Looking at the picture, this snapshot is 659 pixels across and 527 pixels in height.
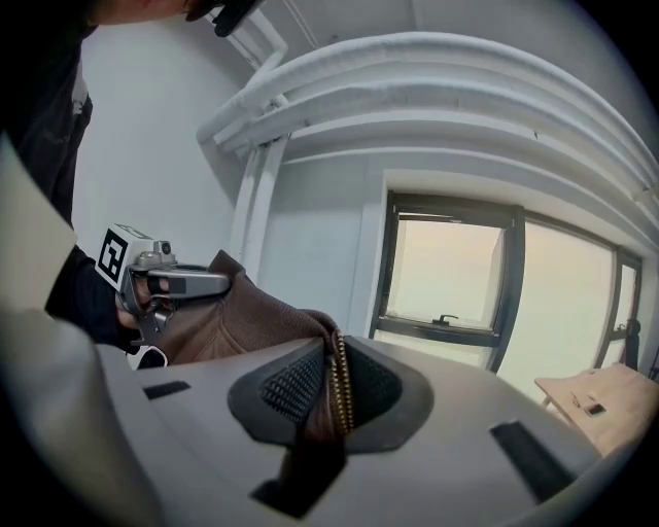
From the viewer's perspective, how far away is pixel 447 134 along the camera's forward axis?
581 mm

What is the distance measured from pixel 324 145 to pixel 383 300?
3.682 feet

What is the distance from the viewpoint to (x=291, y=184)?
3.230 ft

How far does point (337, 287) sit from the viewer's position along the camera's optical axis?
83.7 centimetres

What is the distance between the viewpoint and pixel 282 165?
1032 millimetres

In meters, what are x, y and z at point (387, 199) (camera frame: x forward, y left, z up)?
(0.982, -0.380, 0.427)

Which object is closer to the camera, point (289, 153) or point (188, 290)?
point (188, 290)

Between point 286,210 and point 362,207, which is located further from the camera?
point 286,210

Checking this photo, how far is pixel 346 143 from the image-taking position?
2.747ft

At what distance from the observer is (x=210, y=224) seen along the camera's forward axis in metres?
0.970

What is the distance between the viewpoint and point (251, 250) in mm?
813

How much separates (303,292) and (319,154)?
0.900 metres

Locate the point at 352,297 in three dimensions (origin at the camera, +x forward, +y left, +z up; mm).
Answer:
(788, -109, -186)

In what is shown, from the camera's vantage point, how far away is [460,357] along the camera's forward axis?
81.2cm

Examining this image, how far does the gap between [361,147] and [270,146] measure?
57.4 centimetres

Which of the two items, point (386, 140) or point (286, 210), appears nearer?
point (386, 140)

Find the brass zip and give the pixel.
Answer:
[340, 385]

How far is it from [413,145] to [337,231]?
0.650 m
